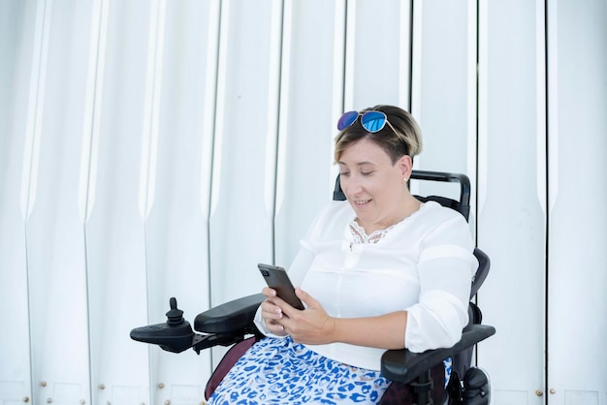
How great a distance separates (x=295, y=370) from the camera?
1315mm

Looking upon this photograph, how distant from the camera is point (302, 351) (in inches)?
55.0

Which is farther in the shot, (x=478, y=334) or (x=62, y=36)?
(x=62, y=36)

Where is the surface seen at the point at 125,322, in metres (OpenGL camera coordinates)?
(-0.75, -0.51, -2.24)

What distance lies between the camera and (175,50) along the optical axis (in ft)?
7.25

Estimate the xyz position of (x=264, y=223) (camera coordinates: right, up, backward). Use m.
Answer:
(-0.16, -0.08, -2.14)

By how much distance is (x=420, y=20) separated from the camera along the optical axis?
204 cm

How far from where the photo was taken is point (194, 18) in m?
2.20

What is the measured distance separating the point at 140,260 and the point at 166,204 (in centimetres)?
26

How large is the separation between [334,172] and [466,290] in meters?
1.02

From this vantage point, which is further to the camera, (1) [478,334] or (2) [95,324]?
(2) [95,324]

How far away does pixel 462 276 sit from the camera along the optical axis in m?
1.18

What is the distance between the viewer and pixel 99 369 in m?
2.26

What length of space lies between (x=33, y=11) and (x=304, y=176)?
140 cm

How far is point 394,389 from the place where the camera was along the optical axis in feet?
3.58

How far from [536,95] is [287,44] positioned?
0.98 m

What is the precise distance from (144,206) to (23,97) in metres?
0.75

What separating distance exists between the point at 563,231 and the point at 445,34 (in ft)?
2.85

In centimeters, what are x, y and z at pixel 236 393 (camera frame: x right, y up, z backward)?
(-15, -44, -121)

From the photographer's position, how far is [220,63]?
216 cm

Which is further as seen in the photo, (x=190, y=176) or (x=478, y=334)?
(x=190, y=176)
